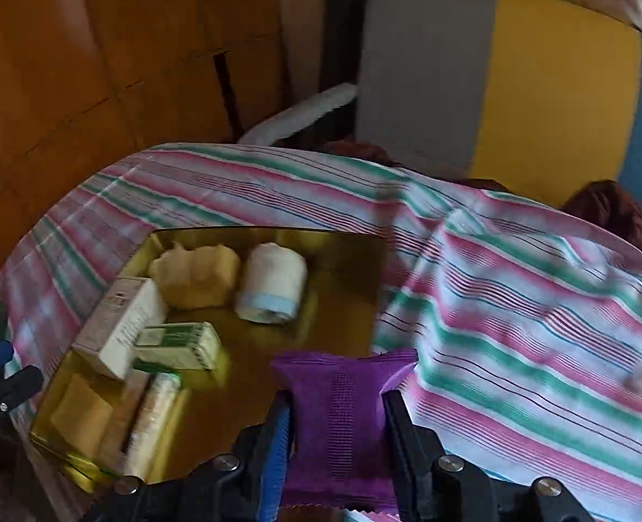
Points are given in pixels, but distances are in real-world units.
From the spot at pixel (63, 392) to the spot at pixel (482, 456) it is 37.3 centimeters.
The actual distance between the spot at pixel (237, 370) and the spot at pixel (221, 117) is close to 112.4 centimeters.
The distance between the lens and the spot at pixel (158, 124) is 94.2 centimeters.
